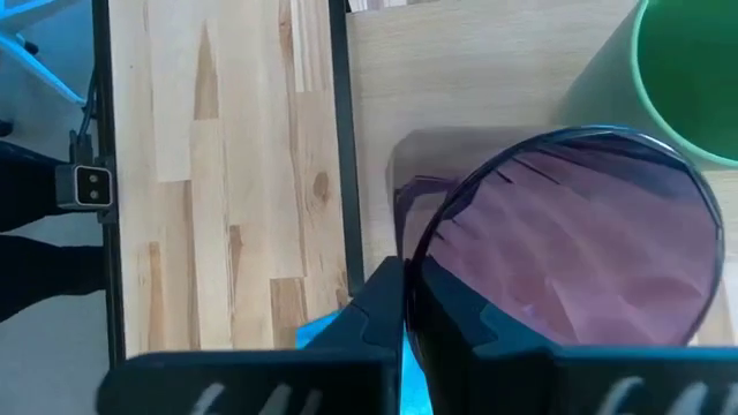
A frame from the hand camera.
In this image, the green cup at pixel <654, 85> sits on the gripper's right.
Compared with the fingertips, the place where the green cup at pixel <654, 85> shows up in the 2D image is higher.
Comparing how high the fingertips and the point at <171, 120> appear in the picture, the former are lower.
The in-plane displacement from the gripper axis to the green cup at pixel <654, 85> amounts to 14.9 cm right and 4.7 cm up.
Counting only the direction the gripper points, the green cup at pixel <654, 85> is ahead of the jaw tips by 12.9 cm.
